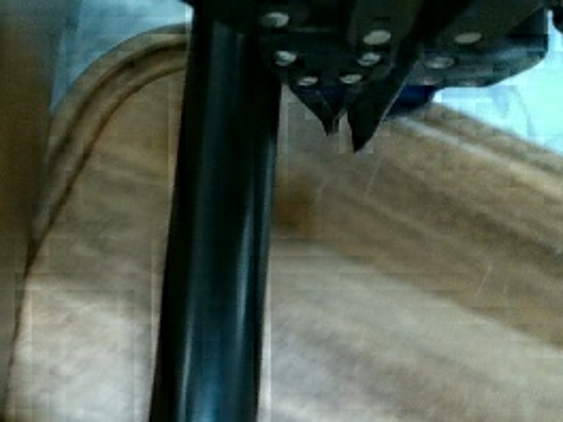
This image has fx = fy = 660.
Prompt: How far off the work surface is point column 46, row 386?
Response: It's 0.000 metres up.

